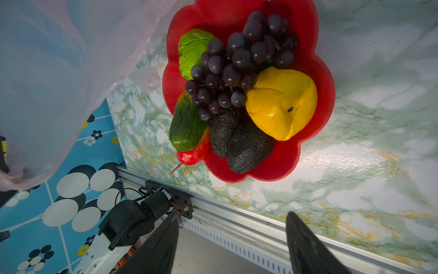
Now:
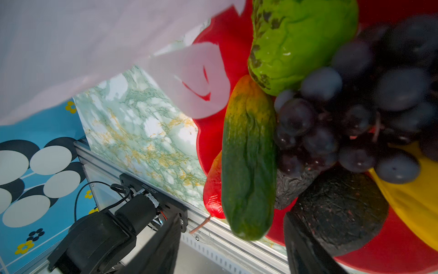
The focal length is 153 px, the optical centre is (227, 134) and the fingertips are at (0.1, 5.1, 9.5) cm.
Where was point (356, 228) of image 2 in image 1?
[246, 143]
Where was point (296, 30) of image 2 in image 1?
[188, 55]
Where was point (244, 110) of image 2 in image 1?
[184, 95]
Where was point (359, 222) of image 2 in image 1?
[248, 140]
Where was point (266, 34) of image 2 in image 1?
[181, 60]
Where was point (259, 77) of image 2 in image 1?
[184, 77]
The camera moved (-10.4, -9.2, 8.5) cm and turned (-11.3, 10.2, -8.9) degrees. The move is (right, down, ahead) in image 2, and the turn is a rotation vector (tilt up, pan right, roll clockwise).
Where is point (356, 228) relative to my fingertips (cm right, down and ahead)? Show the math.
Same point in image 1: (246, 143)
Lens distortion: small
Without the rotation = (246, 143) rotated by (11.3, -10.2, 8.9) degrees = (219, 113)
Shift in x = 219 - 356 = -137 px
Pixels from centre = 219 - 227 = -8 px
Depth = (focal length * move right - pixels from centre * move ahead) / shift = (153 * (-10.4) - (-8) * 8.5) / (-137) = (-1591.2 - (-68)) / (-137) = -1523.2 / (-137) = 11.1 cm
Right of the camera ≈ 9.4 cm
Down from the camera ≈ 6.4 cm
Offset = (right, down, depth) - fingertips = (9.4, 6.4, 11.1) - (0.1, 5.1, 9.5) = (9.3, 1.3, 1.6) cm
Between the fingers? no
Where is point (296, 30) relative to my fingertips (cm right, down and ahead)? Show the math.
Same point in image 1: (188, 55)
Lens distortion: small
Without the rotation = (188, 55) rotated by (11.3, -10.2, 8.9) degrees = (168, -4)
Shift in x = 168 - 296 = -128 px
Pixels from centre = 168 - 227 = -59 px
Depth = (focal length * move right - pixels from centre * move ahead) / shift = (153 * (-10.4) - (-59) * 8.5) / (-128) = (-1591.2 - (-501.5)) / (-128) = -1089.7 / (-128) = 8.5 cm
Right of the camera ≈ 3.8 cm
Down from the camera ≈ -5.4 cm
Offset = (right, down, depth) - fingertips = (3.8, -5.4, 8.5) - (0.1, 5.1, 9.5) = (3.7, -10.5, -1.0) cm
Between the fingers? no
